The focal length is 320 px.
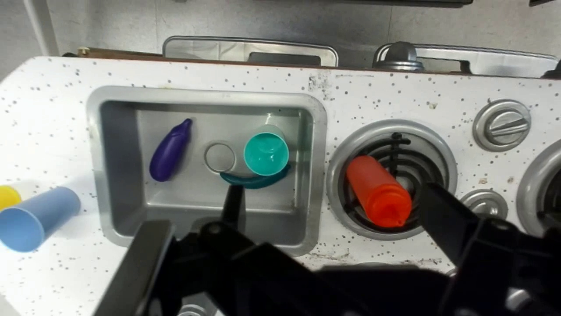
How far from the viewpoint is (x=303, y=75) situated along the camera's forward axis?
320 mm

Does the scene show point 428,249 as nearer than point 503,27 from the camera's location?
Yes

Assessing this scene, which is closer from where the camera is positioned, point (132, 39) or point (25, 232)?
point (25, 232)

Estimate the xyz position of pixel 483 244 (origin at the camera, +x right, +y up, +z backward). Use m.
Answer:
(0.062, -0.026, -0.099)

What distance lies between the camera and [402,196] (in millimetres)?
248

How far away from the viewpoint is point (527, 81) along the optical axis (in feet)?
1.011

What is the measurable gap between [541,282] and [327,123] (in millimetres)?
236

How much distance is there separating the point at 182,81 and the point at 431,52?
324 mm

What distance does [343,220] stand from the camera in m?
0.356

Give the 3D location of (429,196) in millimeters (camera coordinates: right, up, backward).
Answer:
(71, -18, -152)

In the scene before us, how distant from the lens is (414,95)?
318mm

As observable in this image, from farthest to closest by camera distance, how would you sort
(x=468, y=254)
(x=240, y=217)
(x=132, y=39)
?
(x=132, y=39) → (x=240, y=217) → (x=468, y=254)

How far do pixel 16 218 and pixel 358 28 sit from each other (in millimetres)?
816

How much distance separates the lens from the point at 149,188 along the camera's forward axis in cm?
44.3

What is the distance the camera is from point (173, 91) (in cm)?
33.1

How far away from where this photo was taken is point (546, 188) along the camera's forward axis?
326 mm

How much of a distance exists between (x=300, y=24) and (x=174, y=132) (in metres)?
0.585
